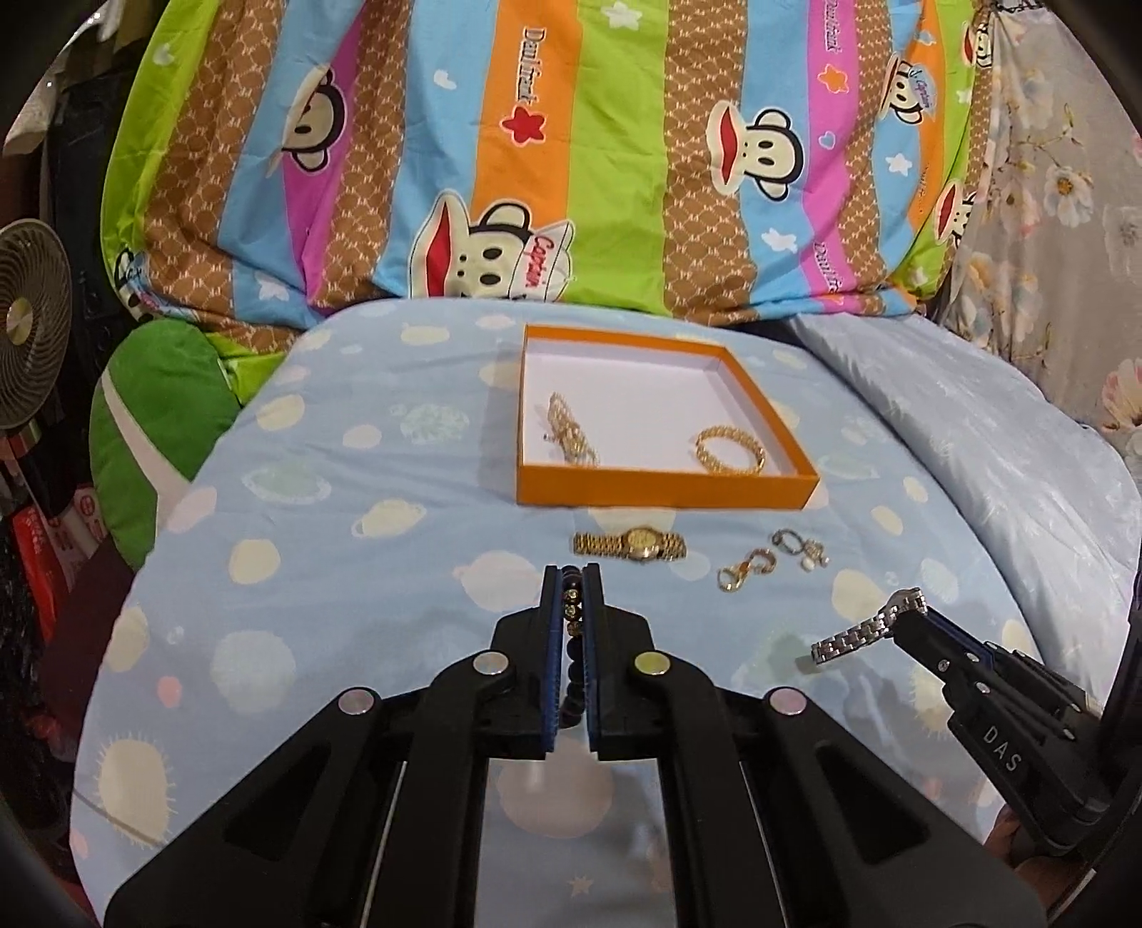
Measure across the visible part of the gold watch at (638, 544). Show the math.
Real span ≈ 6.6 cm
Edge pixels: (572, 544), (685, 544)
Span in pixels = 685 - 572 = 113 px
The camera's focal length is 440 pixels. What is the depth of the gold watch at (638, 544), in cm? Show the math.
Depth = focal length × real span / span in pixels = 440 × 6.6 / 113 = 25.7 cm
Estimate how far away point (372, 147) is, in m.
0.483
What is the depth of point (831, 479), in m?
0.325
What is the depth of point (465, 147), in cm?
45.3
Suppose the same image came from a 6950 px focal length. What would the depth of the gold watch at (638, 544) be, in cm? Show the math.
Depth = focal length × real span / span in pixels = 6950 × 6.6 / 113 = 405.9 cm
